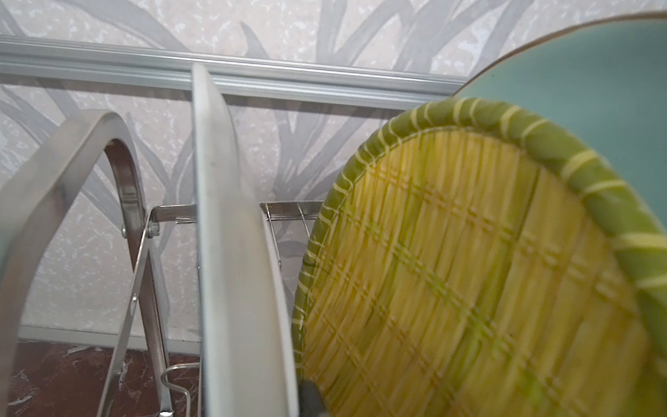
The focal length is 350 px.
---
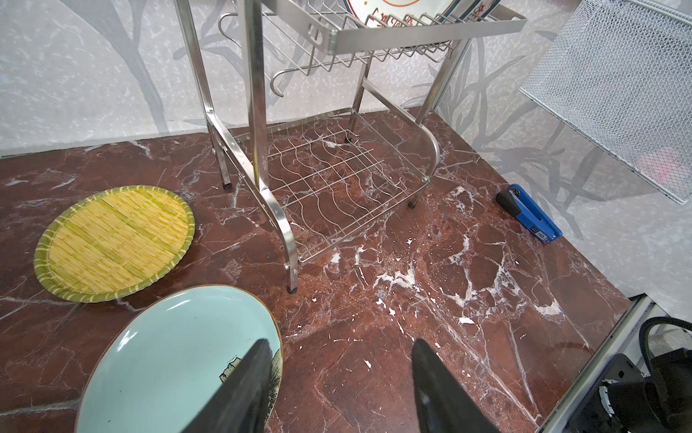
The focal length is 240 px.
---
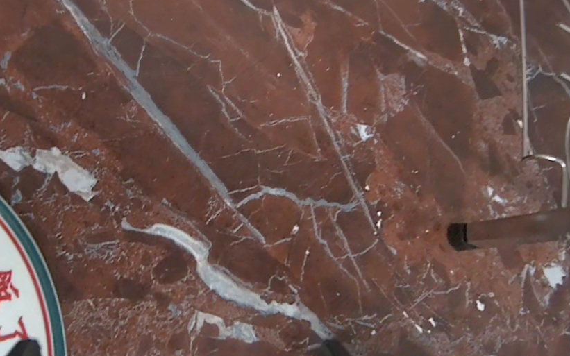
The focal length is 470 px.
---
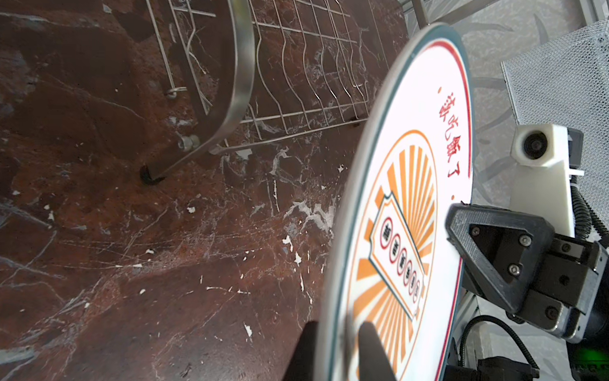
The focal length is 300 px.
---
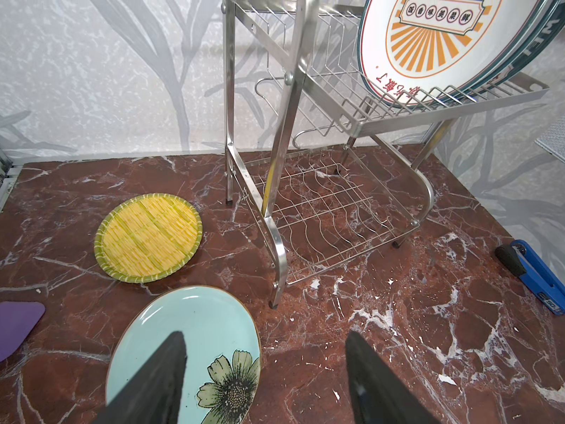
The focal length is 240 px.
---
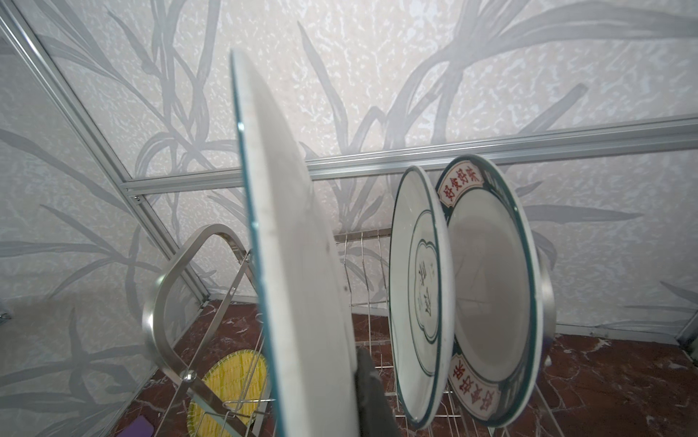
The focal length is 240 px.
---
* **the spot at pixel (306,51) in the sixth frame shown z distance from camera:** 38.8 cm
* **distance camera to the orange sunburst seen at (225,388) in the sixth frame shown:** 8.7 cm
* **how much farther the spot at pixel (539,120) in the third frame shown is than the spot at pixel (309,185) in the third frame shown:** 13.1 cm
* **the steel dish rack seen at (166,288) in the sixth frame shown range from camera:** 23.6 cm
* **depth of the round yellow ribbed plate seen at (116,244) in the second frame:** 35.3 cm
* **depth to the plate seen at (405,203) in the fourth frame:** 12.4 cm
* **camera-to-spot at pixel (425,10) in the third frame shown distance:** 36.3 cm
